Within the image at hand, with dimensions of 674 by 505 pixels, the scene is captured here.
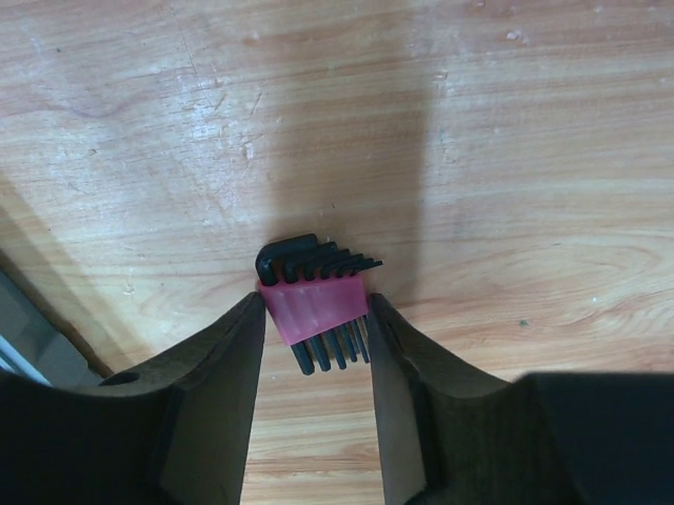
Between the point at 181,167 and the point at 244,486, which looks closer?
the point at 181,167

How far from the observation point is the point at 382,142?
119 millimetres

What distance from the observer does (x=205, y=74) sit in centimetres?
11.0

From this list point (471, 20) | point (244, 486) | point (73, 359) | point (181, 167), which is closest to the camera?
point (471, 20)

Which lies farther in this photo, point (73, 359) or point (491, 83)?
point (73, 359)

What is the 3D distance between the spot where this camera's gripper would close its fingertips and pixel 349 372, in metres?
0.041

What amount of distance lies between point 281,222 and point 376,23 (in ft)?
0.210

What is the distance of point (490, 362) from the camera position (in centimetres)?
16.6

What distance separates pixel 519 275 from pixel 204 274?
0.364ft

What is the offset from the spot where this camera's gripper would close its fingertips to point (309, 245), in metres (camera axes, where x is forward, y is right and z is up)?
(-0.014, -0.002, 0.021)

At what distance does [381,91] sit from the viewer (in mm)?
112

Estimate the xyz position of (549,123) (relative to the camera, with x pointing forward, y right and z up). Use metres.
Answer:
(0.115, 0.061, 0.036)

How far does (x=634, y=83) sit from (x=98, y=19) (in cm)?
14.2

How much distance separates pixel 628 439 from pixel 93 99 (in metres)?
0.136

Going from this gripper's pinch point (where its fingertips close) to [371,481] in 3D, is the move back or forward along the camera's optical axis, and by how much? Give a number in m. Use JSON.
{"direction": "forward", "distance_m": 0.068}

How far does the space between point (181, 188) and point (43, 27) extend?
0.053 meters

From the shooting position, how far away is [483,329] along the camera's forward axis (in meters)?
0.157

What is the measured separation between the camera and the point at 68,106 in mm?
116

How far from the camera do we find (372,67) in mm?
108

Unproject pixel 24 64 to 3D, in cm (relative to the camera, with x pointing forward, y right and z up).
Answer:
(11.0, -8.4, 5.0)

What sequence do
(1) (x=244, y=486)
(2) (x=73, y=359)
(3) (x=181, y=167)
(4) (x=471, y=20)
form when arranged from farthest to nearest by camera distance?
1. (1) (x=244, y=486)
2. (2) (x=73, y=359)
3. (3) (x=181, y=167)
4. (4) (x=471, y=20)

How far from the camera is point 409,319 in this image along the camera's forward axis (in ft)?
0.508

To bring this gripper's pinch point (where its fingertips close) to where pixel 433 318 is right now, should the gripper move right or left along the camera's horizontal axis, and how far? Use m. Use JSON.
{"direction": "right", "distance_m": 0.044}

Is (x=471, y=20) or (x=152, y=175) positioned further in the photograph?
(x=152, y=175)

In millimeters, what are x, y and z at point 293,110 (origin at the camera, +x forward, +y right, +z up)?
(115, -11, 39)

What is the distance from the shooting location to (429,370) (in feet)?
0.260
